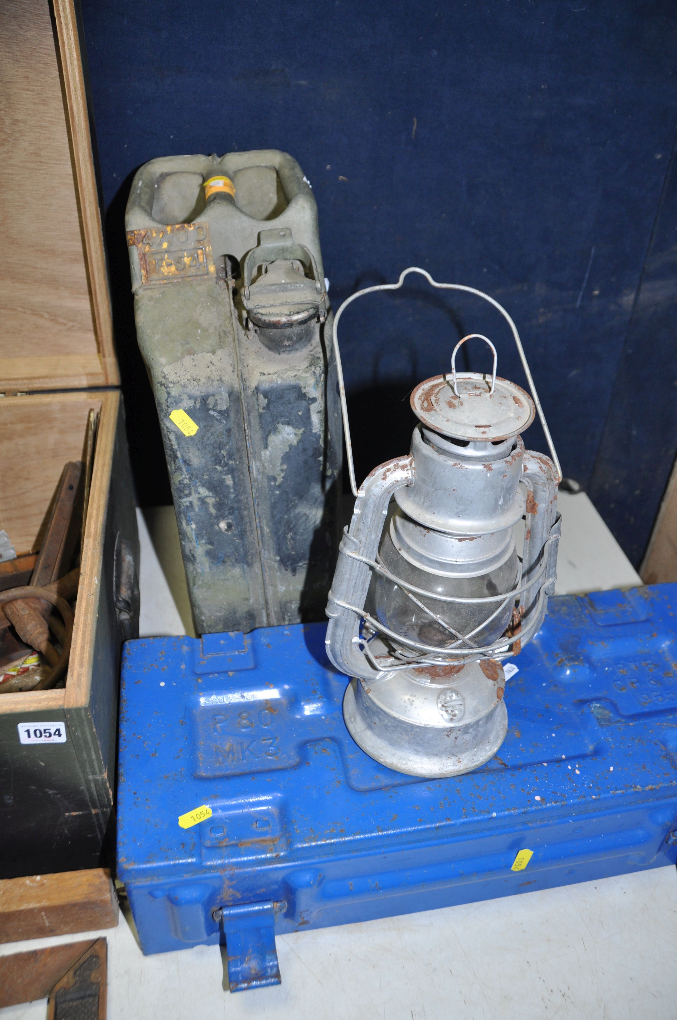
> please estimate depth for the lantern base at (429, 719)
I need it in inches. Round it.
28
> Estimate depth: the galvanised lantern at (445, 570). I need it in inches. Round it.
26
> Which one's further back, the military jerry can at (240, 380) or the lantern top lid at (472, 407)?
military jerry can
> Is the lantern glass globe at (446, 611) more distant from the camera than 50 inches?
No
